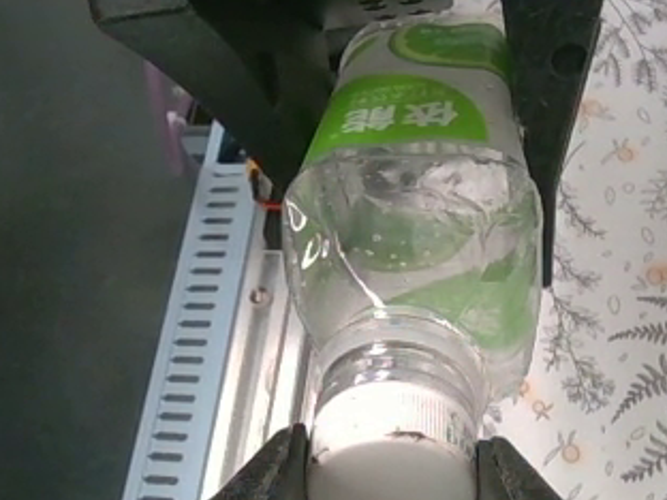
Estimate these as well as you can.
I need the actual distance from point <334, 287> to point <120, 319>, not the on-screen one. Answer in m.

approx. 0.339 m

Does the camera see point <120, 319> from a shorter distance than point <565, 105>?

no

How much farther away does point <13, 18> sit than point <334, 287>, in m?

approx. 0.465 m

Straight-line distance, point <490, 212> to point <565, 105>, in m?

approx. 0.040 m

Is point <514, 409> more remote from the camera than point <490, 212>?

yes

